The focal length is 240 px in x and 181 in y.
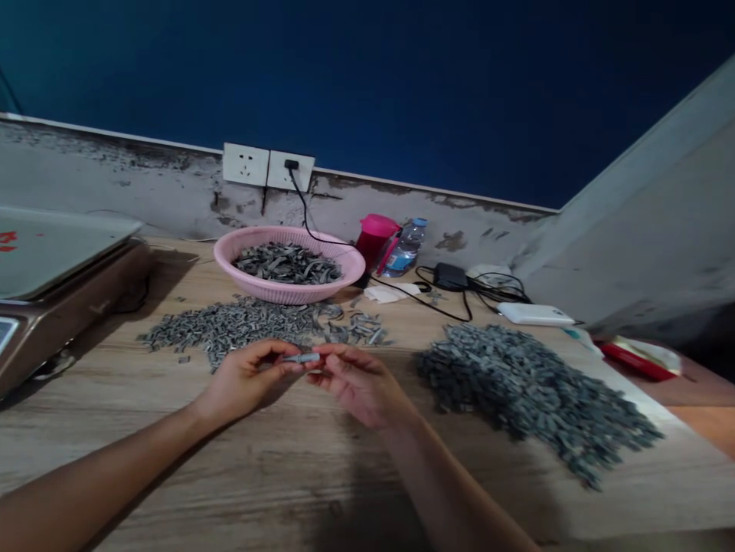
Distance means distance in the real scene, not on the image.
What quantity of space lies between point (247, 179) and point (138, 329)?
41.5 centimetres

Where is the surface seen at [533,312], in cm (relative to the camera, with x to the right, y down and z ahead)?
(37.7, 11.2, 66.9)

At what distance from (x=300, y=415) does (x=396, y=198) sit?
1.846 feet

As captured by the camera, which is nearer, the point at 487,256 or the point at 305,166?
the point at 305,166

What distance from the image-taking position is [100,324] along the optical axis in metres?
0.269

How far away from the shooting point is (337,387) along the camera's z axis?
275 millimetres

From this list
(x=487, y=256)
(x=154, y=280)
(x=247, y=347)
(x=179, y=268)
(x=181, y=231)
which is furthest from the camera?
(x=487, y=256)

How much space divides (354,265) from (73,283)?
0.439m

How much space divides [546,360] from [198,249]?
759 millimetres

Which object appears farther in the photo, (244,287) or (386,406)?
(244,287)

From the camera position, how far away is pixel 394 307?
1.745 feet

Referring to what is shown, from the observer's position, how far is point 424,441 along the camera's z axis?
0.784 ft

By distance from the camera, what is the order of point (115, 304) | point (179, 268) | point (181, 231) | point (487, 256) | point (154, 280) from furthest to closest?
point (487, 256) → point (181, 231) → point (179, 268) → point (154, 280) → point (115, 304)

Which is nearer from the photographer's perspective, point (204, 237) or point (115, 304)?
point (115, 304)

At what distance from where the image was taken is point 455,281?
0.670m

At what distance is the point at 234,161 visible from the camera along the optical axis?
0.422 meters

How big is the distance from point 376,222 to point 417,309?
0.260 m

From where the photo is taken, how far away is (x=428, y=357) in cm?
42.2

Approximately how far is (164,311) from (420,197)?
0.602m

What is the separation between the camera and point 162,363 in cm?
26.5

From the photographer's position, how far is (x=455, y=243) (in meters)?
0.735

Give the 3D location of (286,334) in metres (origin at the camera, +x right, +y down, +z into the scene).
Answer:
(-0.129, 0.125, 0.368)

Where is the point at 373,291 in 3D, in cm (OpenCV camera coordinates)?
(0.9, 4.5, 53.6)
